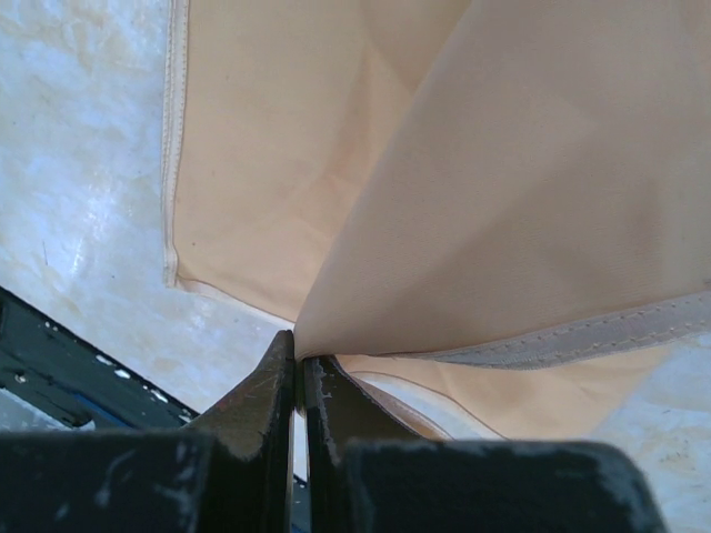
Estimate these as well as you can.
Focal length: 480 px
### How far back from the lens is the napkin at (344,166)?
8.3 in

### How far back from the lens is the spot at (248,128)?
8.3 in

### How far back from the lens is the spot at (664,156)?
6.6 in

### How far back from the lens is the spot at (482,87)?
6.5 in

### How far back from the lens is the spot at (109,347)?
12.9 in

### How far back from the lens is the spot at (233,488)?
1.6 in

